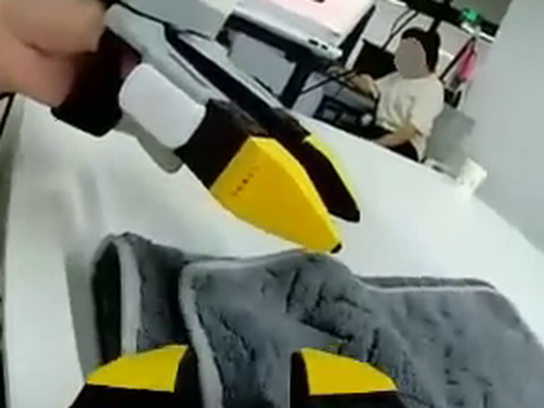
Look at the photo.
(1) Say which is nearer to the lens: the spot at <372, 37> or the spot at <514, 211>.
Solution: The spot at <514, 211> is nearer the lens.
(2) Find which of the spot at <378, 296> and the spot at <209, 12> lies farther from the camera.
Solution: The spot at <378, 296> is the farther one.
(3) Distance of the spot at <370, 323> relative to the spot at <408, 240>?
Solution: Close to 9.9 inches.
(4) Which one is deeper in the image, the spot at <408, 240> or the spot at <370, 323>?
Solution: The spot at <408, 240> is further.
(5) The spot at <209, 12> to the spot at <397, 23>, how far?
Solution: Estimated: 170.2 inches.
